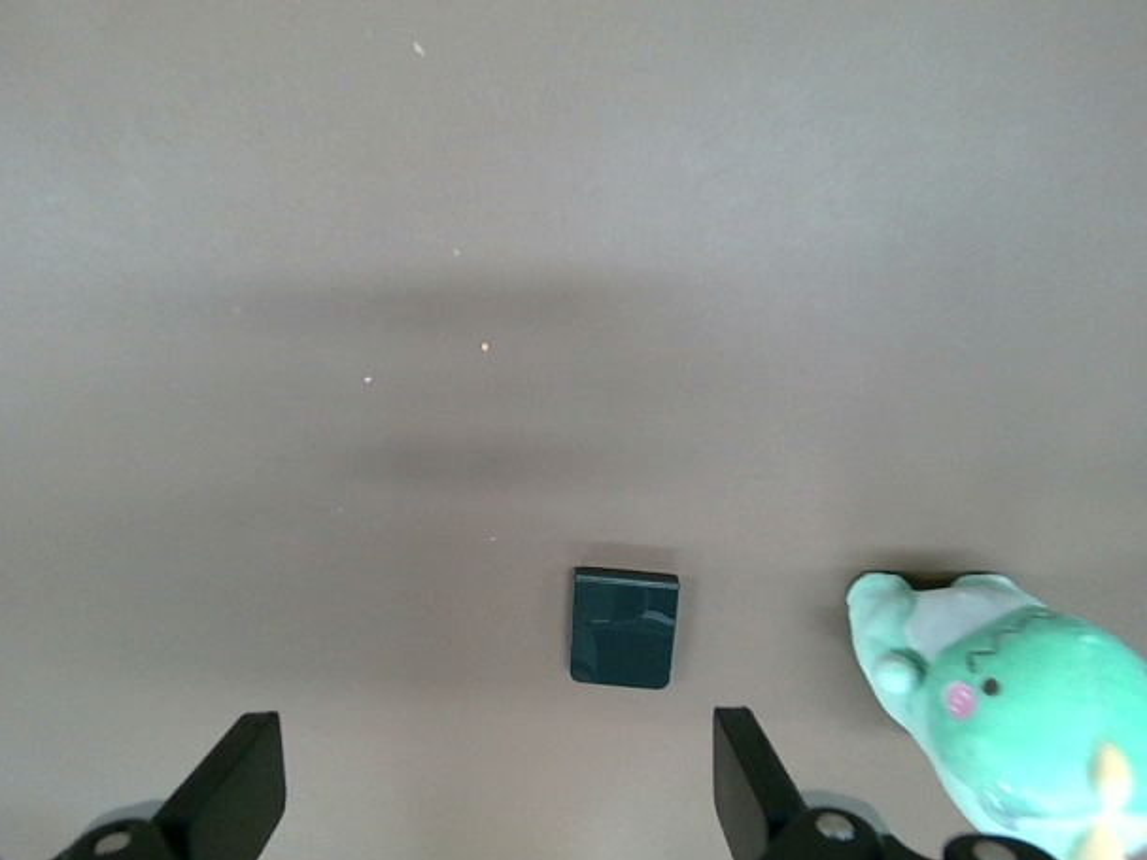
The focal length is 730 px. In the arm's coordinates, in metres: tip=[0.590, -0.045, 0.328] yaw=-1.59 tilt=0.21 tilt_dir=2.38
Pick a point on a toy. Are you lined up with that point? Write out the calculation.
Toy: pixel (1023, 700)
Going straight down, the gripper lands at: (596, 414)
Error right in the image ≈ 0.204 m
Error up in the image ≈ -0.094 m
Image right, in the arm's axes = (cos(yaw), sin(yaw)) = (cos(-1.59), sin(-1.59)) = (-0.019, -1.000)
Image up, in the arm's axes = (-sin(yaw), cos(yaw)) = (1.000, -0.019)
Move = error right × image right + error up × image up = 0.204 × (-0.019, -1.000) + (-0.094) × (1.000, -0.019) = (-0.098, -0.202) m
Goal = tip + move = (0.590, -0.045) + (-0.098, -0.202) = (0.492, -0.247) m
Length of the move = √((-0.098)² + (-0.202)²) = 0.225 m
Lined up (within 0.02 m)? 0.225 ≥ 0.02, so no
